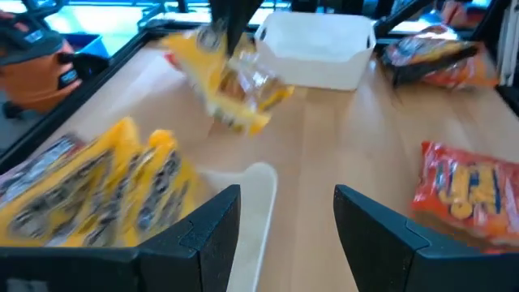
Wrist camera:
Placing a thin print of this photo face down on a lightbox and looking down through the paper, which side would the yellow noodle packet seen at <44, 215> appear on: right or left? right
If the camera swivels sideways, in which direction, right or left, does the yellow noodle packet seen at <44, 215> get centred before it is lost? left
